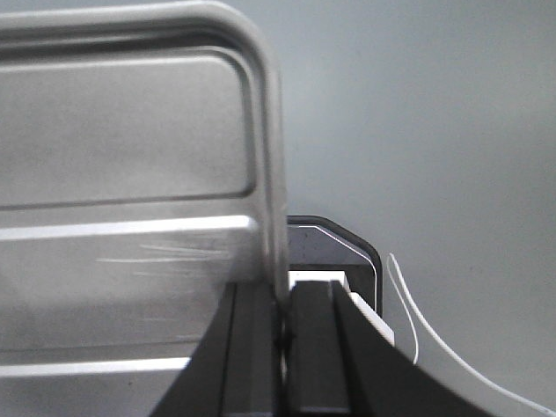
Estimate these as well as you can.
What's the distance to pixel <86, 25> from the camera position? Tell me briefly.
=> Approximately 108 mm.
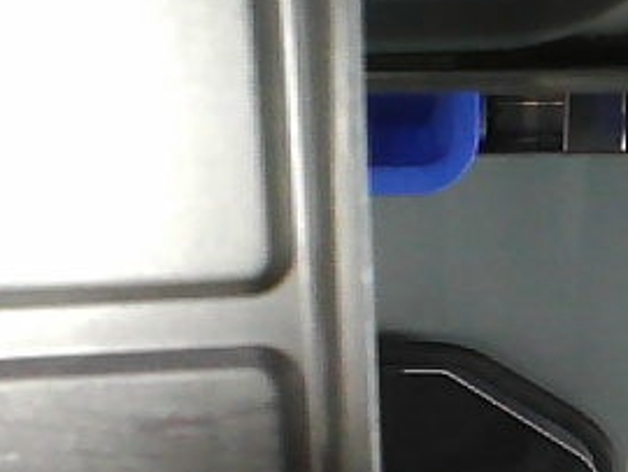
What's the distance to pixel <254, 363> from the camera position? Tell me briefly.
=> Approximately 116 mm.
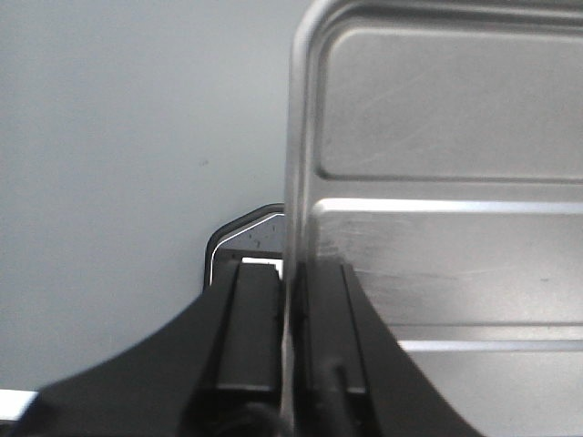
What's the distance to pixel <230, 345> from the camera position? Tell me briefly.
=> Approximately 86 mm.
